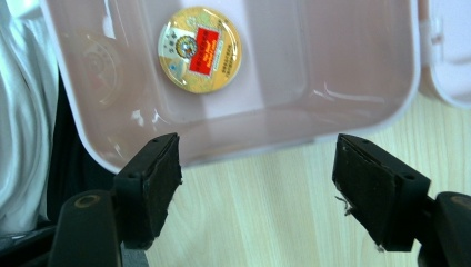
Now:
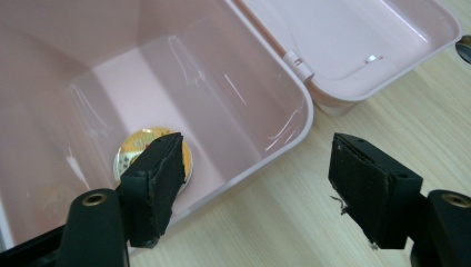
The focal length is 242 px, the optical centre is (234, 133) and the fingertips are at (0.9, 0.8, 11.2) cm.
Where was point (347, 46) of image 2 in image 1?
out of view
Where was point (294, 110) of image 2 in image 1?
[379, 97]
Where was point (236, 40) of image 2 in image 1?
out of view
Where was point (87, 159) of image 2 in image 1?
[131, 15]
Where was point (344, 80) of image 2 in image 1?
[460, 68]
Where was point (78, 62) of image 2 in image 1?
out of view
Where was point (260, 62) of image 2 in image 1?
[385, 9]
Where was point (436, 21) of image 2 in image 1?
out of view
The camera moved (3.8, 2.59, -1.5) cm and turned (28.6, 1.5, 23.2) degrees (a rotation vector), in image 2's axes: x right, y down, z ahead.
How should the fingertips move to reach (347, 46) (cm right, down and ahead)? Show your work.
In image 1: out of view, so can't triangulate
Depth by eye ≈ 20.1 cm
Right of the camera ≈ 9.4 cm
Down from the camera ≈ -7.4 cm
Offset = (right, down, depth) − fingertips = (9.4, -7.4, 20.1) − (0.9, 0.8, 11.2) = (8.5, -8.2, 8.9) cm
Would the fingertips close on that exact spot? no
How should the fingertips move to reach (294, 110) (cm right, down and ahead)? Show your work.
In image 1: (379, 97)
Lens distortion: small
Corrected for the turn = (379, 97) rotated by (-28.6, -1.5, -23.2) degrees = (369, 164)
Shift in x = 369 − 294 = 75 px
Pixels from centre = 369 − 234 = 135 px
Depth = (focal length × move right − pixels from centre × move ahead) ÷ shift = (242 × 3.8 − 135 × (-1.5)) ÷ 75 = (919.6 − (-202.5)) ÷ 75 = 1122.1 ÷ 75 = 15.0 cm
Right of the camera = (x − centre x) × depth ÷ focal length = (294 − 234) × 15.0 ÷ 242 = 3.7 cm
Down from the camera = (y − centre y) × depth ÷ focal length = (110 − 133) × 15.0 ÷ 242 = -1.4 cm
Offset = (right, down, depth) − fingertips = (3.7, -1.4, 15.0) − (0.9, 0.8, 11.2) = (2.8, -2.2, 3.8) cm
Would the fingertips close on that exact spot? no
